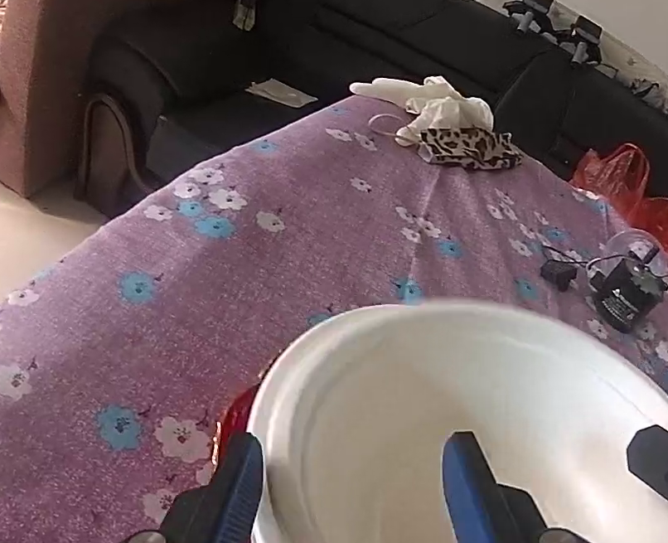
**Question:** which one is more distant the empty white bowl near column 400, row 485 or the spot at pixel column 601, row 153
**Answer:** spot at pixel column 601, row 153

**Question:** Camera distance of the spot at pixel column 304, row 505? Measure in cm.
**Answer:** 11.3

**Question:** Distance from camera to the spot at pixel column 377, row 288: does it exceed 20 centimeters? Return a boolean.
**Answer:** true

**Question:** what depth is the spot at pixel column 530, row 162 at
Measure in cm.
**Answer:** 67.8

**Question:** Which one is more distant from the lens: the spot at pixel column 630, row 445 or the spot at pixel column 159, row 492?
**Answer:** spot at pixel column 159, row 492

**Question:** Work out how far the spot at pixel column 408, row 437 is from the camera's viewpoint. Measure in cm.
**Answer:** 16.0

